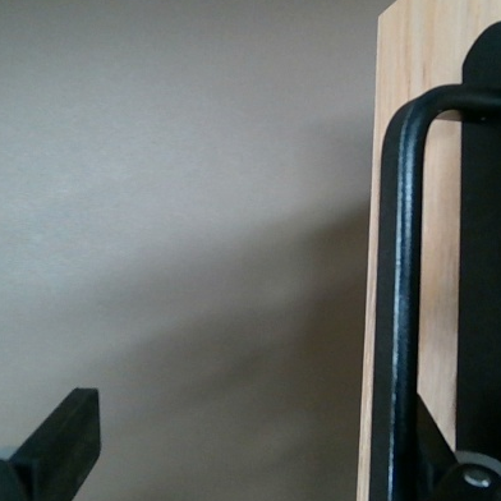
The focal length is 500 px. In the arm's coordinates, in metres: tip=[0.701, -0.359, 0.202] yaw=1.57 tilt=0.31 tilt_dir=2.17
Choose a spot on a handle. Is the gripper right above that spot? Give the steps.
Handle: pixel (399, 311)
Going straight down, the gripper lands at: (185, 288)
Gap right in the image ≈ 0.031 m
Gap up in the image ≈ 0.028 m, after correcting for the viewing angle (in raw pixels, the point is below the landing spot)
Image right, in the arm's axes = (cos(yaw), sin(yaw)) = (cos(1.57), sin(1.57)) = (0.001, 1.000)
Image up, in the arm's axes = (-sin(yaw), cos(yaw)) = (-1.000, 0.001)
Move = gap right · image right + gap up · image up = 0.031 · (0.001, 1.000) + 0.028 · (-1.000, 0.001) = (-0.028, 0.031) m
Goal = tip + move = (0.701, -0.359) + (-0.028, 0.031) = (0.673, -0.328) m
Distance to move = √((-0.028)² + 0.031²) = 0.042 m
Lined up (within 0.02 m)? 0.042 ≥ 0.02, so no
